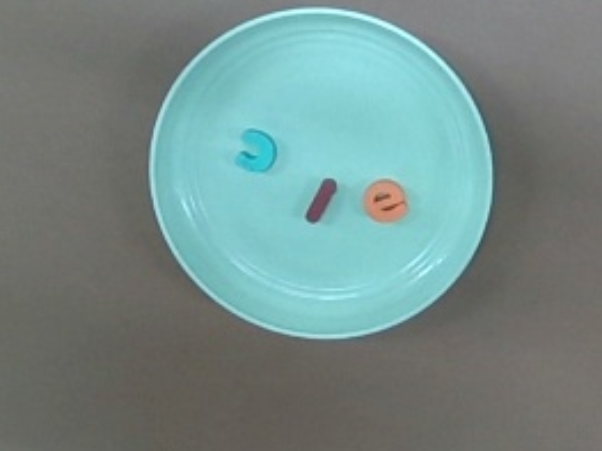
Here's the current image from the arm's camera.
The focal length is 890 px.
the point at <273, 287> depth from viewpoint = 552 mm
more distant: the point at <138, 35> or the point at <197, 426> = the point at <197, 426>
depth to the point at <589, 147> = 510 mm
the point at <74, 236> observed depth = 567 mm
